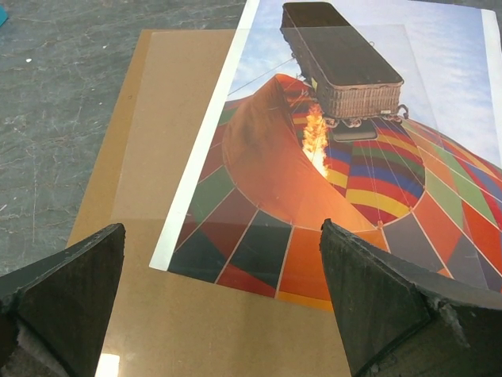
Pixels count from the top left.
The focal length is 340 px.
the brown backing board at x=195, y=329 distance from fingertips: 13.8 centimeters
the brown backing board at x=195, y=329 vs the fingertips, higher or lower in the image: lower
